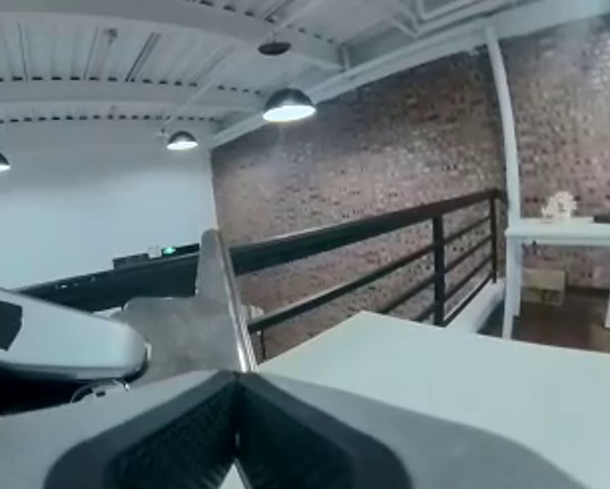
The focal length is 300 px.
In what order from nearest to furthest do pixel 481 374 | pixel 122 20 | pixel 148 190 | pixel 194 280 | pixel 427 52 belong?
1. pixel 481 374
2. pixel 194 280
3. pixel 122 20
4. pixel 427 52
5. pixel 148 190

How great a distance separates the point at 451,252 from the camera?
314.8 centimetres

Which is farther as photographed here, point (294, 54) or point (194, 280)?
point (294, 54)

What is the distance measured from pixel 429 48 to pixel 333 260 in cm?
285.5

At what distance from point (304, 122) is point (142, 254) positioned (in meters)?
3.66

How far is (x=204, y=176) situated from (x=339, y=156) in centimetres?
307.7

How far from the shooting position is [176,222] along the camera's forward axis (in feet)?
17.70

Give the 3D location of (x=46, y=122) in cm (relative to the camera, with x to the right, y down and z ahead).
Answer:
(-416.5, -200.6, 356.7)

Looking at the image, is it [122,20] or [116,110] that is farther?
[116,110]

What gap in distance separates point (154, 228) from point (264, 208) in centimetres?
210.3

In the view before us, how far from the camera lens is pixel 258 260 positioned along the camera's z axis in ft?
2.62

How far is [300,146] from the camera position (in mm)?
4366

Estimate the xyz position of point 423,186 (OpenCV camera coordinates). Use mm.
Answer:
(1306, -614, 3250)

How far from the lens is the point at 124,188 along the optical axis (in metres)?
4.66

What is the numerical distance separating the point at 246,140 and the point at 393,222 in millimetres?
4544

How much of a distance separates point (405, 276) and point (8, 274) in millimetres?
5863

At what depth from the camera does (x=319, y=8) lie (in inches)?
101.39

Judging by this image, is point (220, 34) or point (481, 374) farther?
point (220, 34)

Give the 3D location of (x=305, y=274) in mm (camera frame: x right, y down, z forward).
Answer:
(21, 467, 4719)

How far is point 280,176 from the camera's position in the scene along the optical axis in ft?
15.69

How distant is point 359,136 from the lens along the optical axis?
12.023 feet

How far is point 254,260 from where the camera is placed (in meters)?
0.79

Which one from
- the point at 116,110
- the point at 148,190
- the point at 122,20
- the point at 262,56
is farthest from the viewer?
the point at 148,190
